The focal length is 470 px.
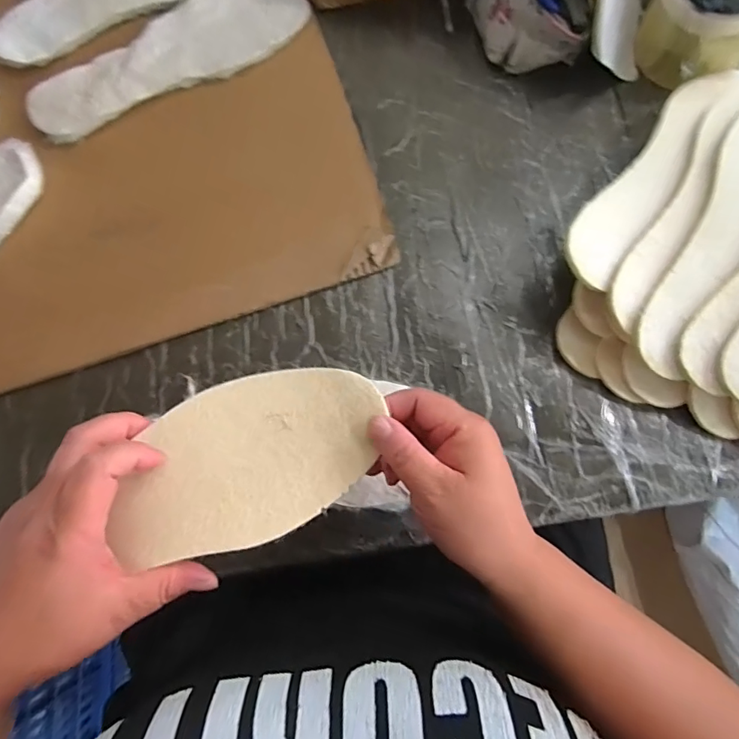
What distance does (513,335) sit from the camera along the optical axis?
1.312 feet

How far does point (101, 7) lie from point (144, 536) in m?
0.523

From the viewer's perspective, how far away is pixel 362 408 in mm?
286

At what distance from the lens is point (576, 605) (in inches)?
10.28

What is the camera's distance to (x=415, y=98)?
0.454m

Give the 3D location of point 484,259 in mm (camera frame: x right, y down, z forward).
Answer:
(105, -100, 417)

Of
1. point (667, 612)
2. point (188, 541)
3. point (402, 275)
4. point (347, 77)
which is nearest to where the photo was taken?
point (188, 541)

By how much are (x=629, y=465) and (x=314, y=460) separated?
0.252m

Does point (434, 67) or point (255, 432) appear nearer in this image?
point (255, 432)

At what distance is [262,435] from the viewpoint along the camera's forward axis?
0.292 m

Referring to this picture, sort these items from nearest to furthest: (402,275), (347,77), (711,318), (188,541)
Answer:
(188,541), (711,318), (402,275), (347,77)

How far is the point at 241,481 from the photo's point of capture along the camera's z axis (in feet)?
0.941

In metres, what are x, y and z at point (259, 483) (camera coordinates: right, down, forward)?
(-0.064, 0.066, 0.286)

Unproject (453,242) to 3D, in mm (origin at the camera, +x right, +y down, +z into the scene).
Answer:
(76, -116, 418)

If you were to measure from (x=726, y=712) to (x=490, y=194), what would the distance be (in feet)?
1.292

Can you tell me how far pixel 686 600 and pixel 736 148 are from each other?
92.8cm

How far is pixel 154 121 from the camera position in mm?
455

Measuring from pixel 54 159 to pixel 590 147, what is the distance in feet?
1.656

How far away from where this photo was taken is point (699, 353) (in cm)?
33.9

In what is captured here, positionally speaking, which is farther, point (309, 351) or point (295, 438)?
point (309, 351)

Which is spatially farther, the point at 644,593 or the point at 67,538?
the point at 644,593

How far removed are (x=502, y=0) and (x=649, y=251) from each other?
0.895 ft

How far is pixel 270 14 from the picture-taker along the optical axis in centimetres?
45.7
